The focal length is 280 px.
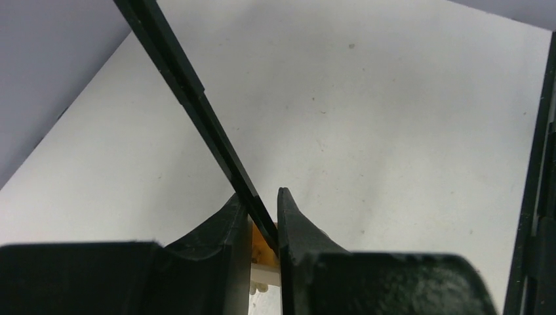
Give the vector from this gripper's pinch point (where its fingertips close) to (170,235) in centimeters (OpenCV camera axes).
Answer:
(-14.0, 8.4, 23.6)

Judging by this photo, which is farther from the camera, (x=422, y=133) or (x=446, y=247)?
(x=422, y=133)

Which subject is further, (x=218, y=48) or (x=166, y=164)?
(x=218, y=48)

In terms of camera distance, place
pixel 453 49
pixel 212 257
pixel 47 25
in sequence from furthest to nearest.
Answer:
pixel 453 49
pixel 47 25
pixel 212 257

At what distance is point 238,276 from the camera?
8.6 centimetres

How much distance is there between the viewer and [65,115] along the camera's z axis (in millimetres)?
447

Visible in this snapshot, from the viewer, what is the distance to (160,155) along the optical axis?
42.4 centimetres

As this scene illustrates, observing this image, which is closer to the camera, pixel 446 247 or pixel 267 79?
pixel 446 247

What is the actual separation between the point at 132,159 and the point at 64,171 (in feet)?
0.33

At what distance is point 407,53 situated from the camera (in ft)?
1.58

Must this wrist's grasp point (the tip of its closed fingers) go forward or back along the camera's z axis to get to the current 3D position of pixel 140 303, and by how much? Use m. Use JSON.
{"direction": "back", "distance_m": 0.116}

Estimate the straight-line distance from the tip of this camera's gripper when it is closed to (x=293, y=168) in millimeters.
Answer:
267

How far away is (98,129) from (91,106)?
46 mm

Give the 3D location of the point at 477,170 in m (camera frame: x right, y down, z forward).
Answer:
(0.295, 0.014, 0.412)

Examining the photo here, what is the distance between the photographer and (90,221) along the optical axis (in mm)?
393

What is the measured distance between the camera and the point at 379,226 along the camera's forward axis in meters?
0.39

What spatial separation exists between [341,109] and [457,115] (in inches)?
7.18

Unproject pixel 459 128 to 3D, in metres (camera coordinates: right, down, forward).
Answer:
(0.282, -0.051, 0.434)

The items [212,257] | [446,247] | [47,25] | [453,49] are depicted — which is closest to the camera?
[212,257]

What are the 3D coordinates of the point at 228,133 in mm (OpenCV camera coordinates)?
(-73, -42, 435)

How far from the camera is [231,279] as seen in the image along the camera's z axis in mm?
72

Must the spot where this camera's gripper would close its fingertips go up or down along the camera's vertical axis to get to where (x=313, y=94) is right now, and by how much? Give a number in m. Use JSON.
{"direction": "up", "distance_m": 0.123}

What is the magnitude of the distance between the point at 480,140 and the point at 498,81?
0.385 feet

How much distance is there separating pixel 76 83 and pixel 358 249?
0.52m

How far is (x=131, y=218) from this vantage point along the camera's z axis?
39.4 centimetres

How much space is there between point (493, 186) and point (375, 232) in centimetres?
18.9

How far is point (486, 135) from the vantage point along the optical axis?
430 millimetres
